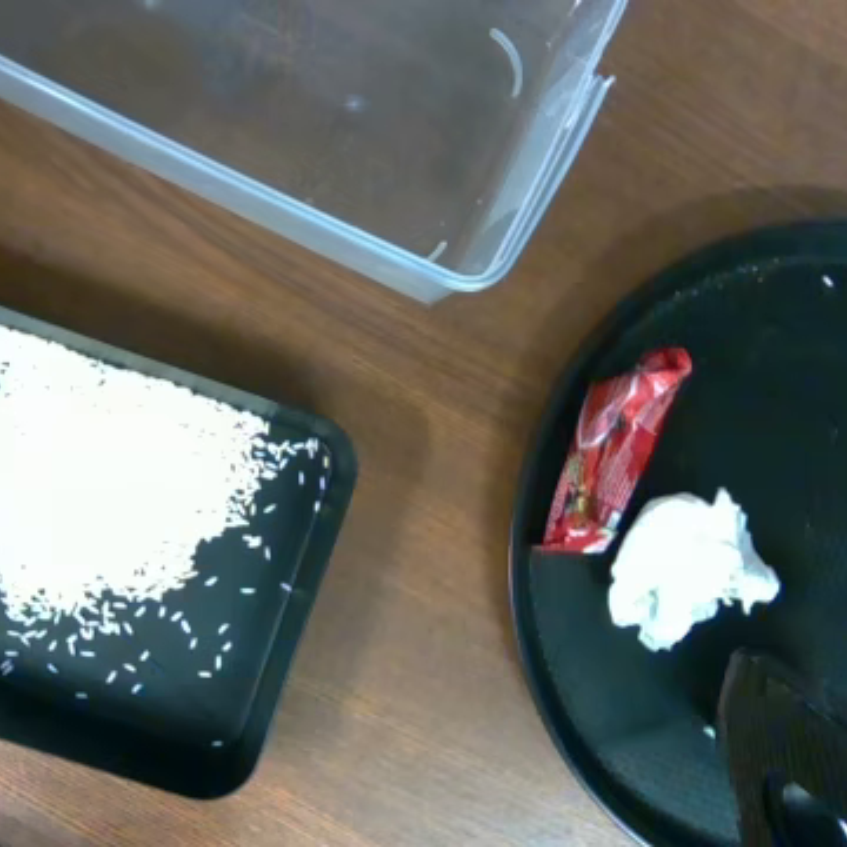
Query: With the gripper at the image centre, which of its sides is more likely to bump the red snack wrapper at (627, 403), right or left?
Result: right
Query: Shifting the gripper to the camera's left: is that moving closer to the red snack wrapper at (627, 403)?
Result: no
